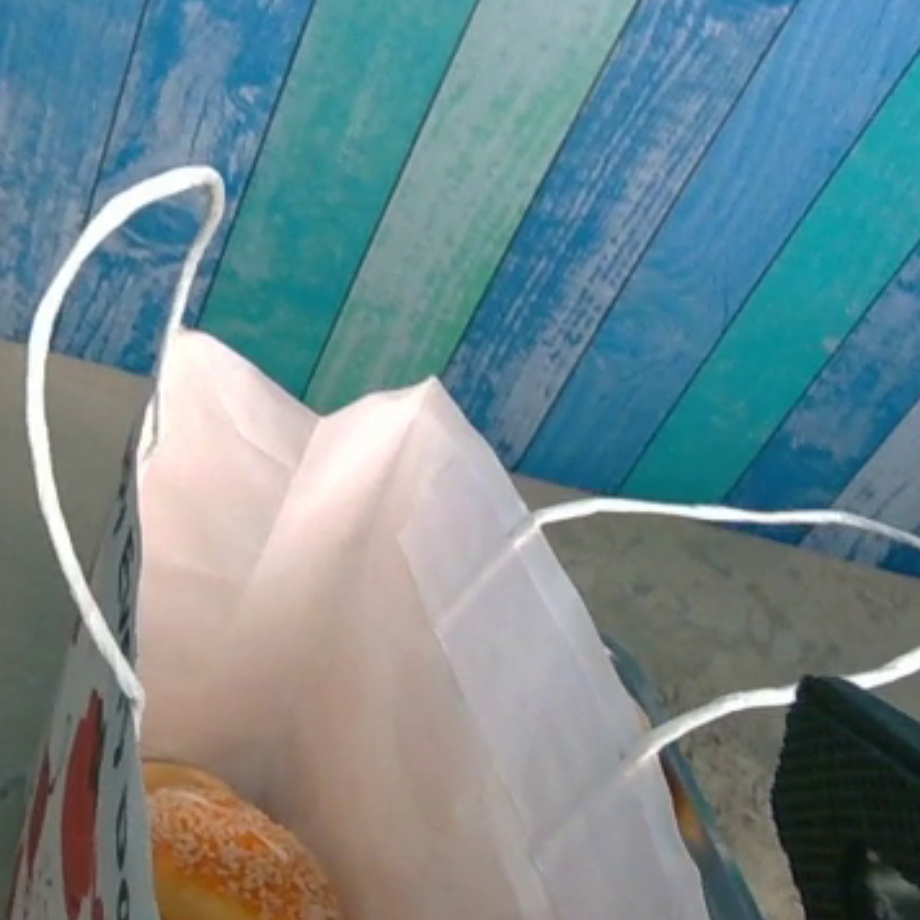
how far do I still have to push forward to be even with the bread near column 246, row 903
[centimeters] Around 14.9 centimeters forward.
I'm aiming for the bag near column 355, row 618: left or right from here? Right!
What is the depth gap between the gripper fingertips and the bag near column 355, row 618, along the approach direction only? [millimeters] The bag near column 355, row 618 is 221 millimeters ahead.
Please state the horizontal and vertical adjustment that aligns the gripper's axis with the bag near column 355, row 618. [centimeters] Move the gripper 1.4 centimeters right and 17.1 centimeters down.
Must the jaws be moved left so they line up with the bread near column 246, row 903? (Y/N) Y
